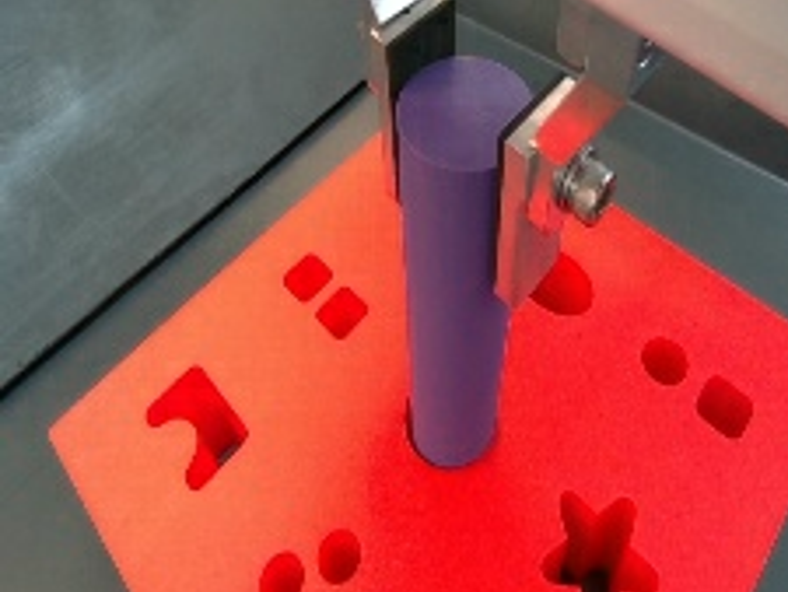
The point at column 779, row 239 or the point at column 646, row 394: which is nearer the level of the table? the point at column 779, row 239
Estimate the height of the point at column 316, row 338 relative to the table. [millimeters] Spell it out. fifty-one millimetres
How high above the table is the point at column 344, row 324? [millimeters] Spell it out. thirty-nine millimetres
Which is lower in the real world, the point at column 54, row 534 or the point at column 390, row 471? the point at column 54, row 534
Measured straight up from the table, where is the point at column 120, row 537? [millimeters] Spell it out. fifty-one millimetres
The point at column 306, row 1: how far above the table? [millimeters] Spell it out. forty-four millimetres
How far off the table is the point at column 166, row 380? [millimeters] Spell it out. fifty-one millimetres
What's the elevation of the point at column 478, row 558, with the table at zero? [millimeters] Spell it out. fifty millimetres
